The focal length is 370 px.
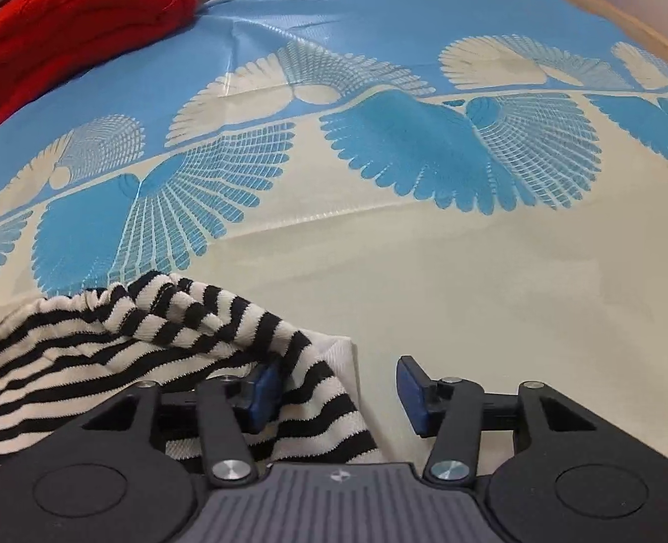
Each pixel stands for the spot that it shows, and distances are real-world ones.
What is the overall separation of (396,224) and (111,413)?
19.5 centimetres

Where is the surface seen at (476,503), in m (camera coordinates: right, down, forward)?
(0.023, 0.038, 0.048)

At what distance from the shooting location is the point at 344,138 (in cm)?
29.0

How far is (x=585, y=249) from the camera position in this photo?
0.20m

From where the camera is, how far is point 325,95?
334 mm

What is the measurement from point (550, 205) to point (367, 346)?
0.546 ft

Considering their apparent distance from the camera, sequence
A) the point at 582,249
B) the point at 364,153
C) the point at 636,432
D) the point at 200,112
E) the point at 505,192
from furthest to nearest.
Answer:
the point at 200,112 > the point at 364,153 > the point at 505,192 > the point at 582,249 > the point at 636,432

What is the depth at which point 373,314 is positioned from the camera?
0.650 ft

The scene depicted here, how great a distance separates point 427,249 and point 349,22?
1.424 ft

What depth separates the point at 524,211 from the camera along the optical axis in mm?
228

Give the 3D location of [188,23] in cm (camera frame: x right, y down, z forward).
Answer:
(-29.8, -50.8, 58.7)

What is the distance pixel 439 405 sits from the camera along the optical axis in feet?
0.30

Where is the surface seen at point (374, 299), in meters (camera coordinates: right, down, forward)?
(0.022, 0.015, 0.203)

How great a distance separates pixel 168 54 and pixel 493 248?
586mm

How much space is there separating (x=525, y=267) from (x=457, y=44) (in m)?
0.35

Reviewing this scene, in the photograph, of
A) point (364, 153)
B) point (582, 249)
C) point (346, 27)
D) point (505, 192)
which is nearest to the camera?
point (582, 249)

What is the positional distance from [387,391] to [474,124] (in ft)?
0.79

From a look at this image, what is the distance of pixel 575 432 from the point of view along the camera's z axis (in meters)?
0.06

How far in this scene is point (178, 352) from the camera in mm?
154

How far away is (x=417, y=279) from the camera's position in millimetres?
207

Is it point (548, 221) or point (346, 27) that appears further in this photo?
point (346, 27)

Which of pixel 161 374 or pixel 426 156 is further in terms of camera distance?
pixel 426 156
